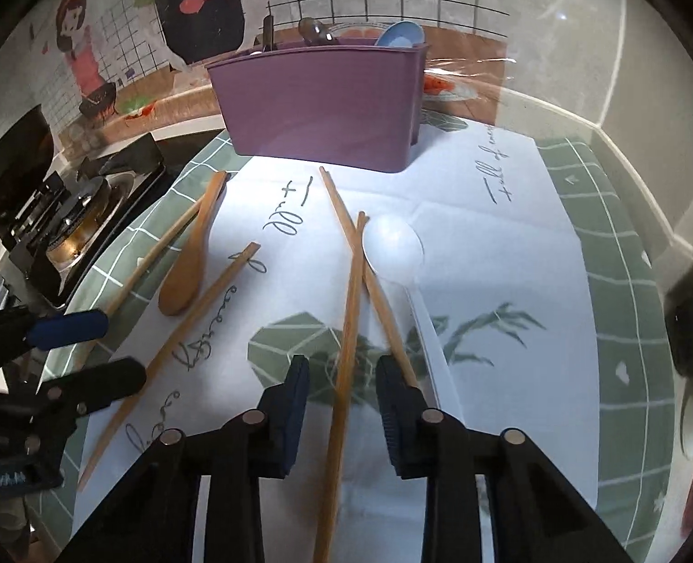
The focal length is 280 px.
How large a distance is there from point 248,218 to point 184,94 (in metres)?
0.354

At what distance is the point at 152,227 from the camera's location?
18.3cm

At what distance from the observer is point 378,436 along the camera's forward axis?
11.0 cm

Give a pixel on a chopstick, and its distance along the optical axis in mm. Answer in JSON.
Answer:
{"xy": [350, 310], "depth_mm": 146}

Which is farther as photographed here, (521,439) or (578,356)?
(578,356)

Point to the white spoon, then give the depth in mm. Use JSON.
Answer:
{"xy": [393, 251], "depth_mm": 168}

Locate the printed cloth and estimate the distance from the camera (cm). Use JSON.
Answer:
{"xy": [502, 264], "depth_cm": 15.8}

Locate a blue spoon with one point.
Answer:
[400, 35]

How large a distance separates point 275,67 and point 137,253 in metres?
0.178

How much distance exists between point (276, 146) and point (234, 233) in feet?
0.327

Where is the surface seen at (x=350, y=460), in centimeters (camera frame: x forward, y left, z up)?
(10.4, -0.2, -7.7)

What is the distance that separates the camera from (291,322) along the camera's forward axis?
0.481 feet

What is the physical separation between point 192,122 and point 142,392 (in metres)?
0.426

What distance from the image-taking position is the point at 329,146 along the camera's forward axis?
21.4cm

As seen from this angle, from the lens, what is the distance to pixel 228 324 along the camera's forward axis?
0.148 meters

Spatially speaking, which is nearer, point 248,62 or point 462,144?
point 248,62

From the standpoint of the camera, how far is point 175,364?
13.3cm

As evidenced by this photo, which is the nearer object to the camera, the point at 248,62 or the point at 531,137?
the point at 248,62

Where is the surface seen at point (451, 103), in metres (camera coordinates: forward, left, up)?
(0.267, -0.125, 0.211)

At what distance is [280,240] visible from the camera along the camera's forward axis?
0.180 meters

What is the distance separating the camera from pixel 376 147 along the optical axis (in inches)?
7.93
